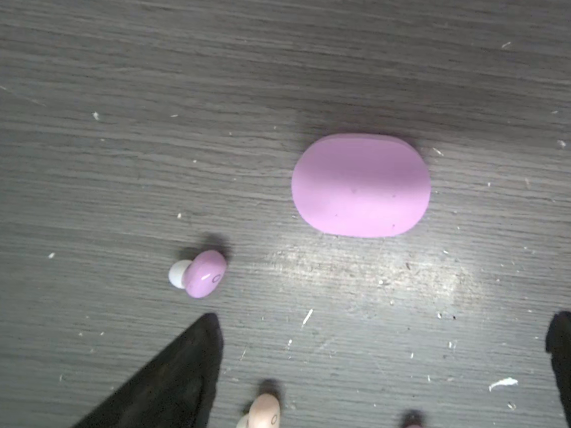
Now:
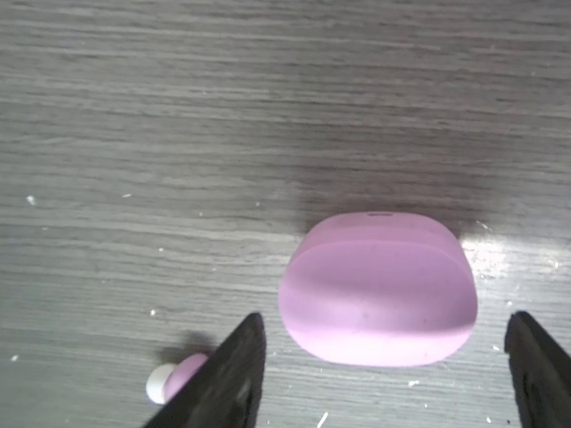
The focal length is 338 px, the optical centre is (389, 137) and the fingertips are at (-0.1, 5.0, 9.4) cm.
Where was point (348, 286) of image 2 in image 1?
[343, 170]
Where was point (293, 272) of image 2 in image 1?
[303, 162]
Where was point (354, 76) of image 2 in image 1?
[353, 37]
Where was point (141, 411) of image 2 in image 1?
[154, 307]
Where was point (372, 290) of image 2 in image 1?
[360, 173]
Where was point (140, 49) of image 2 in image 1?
[203, 6]
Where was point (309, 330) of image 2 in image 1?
[311, 202]
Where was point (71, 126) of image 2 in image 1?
[140, 59]
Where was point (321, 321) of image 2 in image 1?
[321, 195]
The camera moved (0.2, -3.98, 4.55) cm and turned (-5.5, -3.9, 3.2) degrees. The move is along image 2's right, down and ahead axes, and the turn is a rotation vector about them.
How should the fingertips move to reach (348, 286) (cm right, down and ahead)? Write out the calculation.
Match in image 1: (343, 170)
Lens distortion: small
Corrected for the turn = (343, 170) rotated by (5.5, 3.9, -3.2) degrees = (367, 139)
Parallax in y = 139 − 286 = -147 px
Pixels from centre = 139 − 137 = 2 px
Depth = (focal length × move down − pixels from centre × move ahead) ÷ parallax = (338 × (-3.98) − 2 × 4.55) ÷ (-147) = (-1345.24 − 9.1) ÷ (-147) = -1354.34 ÷ (-147) = 9.2 cm
Right of the camera ≈ -1.1 cm
Down from the camera ≈ 3.8 cm
Offset = (right, down, depth) − fingertips = (-1.1, 3.8, 9.2) − (-0.1, 5.0, 9.4) = (-1.0, -1.2, -0.2) cm
Between the fingers? maybe
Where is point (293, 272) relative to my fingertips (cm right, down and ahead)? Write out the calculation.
Match in image 1: (303, 162)
Lens distortion: small
Corrected for the turn = (303, 162) rotated by (5.5, 3.9, -3.2) degrees = (328, 133)
Parallax in y = 133 − 272 = -139 px
Pixels from centre = 133 − 137 = -4 px
Depth = (focal length × move down − pixels from centre × move ahead) ÷ parallax = (338 × (-3.98) − (-4) × 4.55) ÷ (-139) = (-1345.24 − (-18.2)) ÷ (-139) = -1327.04 ÷ (-139) = 9.5 cm
Right of the camera ≈ -2.7 cm
Down from the camera ≈ 3.6 cm
Offset = (right, down, depth) − fingertips = (-2.7, 3.6, 9.5) − (-0.1, 5.0, 9.4) = (-2.6, -1.4, 0.1) cm
Between the fingers? maybe
